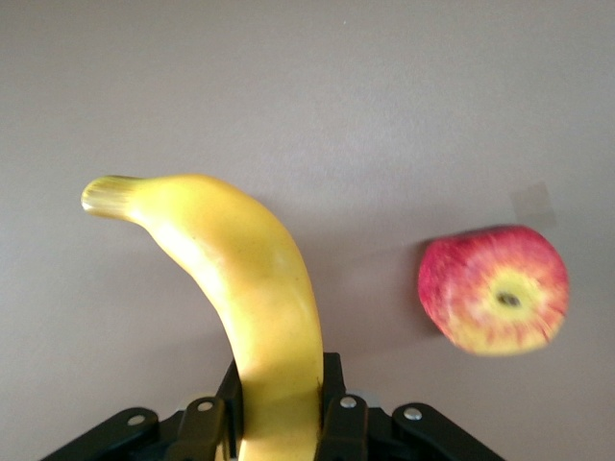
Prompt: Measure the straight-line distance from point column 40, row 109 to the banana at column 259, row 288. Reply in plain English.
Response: Taking depth into account, point column 40, row 109 and the banana at column 259, row 288 are 20.3 cm apart.

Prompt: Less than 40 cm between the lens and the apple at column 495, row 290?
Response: Yes.

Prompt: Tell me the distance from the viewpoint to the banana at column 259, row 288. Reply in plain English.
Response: The camera sees the banana at column 259, row 288 at a depth of 13.0 cm.

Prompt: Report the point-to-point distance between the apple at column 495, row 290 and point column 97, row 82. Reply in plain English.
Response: In the real scene, the apple at column 495, row 290 and point column 97, row 82 are separated by 25.6 cm, point to point.

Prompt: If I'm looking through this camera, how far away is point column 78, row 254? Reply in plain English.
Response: Relative to the camera, point column 78, row 254 sits at a depth of 23.6 cm.

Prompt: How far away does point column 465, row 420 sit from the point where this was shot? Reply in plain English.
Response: Point column 465, row 420 lies at roughly 24.5 cm from the camera.

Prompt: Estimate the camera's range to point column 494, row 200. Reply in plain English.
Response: The camera is separated from point column 494, row 200 by 23.3 cm.

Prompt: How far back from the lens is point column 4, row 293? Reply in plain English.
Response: The depth of point column 4, row 293 is 23.8 cm.

